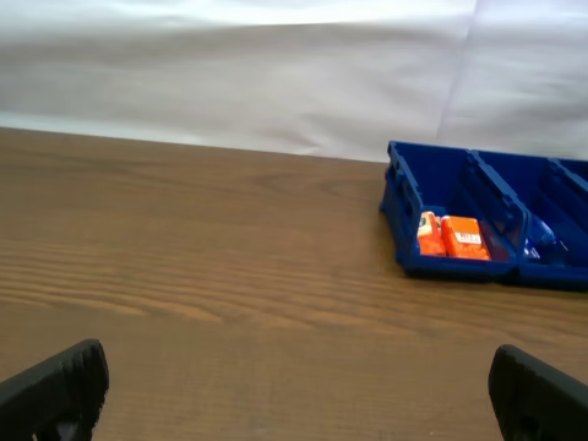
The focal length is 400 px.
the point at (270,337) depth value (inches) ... 12.0
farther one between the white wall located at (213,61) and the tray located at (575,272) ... white wall
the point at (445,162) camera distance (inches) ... 18.4
